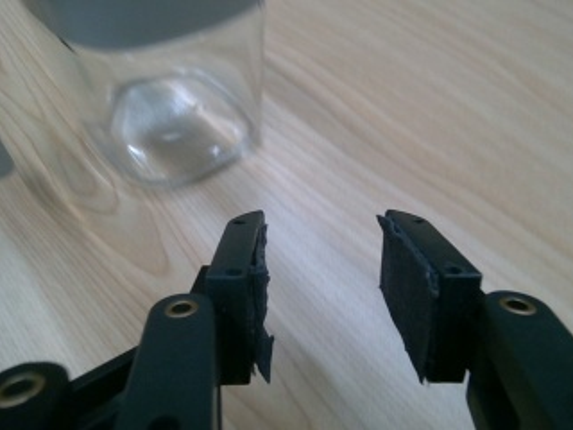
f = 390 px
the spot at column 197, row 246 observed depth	15.8 cm
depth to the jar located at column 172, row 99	20.2 cm
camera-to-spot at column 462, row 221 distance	17.7 cm
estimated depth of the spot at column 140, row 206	16.5 cm
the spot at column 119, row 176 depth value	17.3 cm
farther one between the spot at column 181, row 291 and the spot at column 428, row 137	the spot at column 428, row 137
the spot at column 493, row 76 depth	24.1 cm
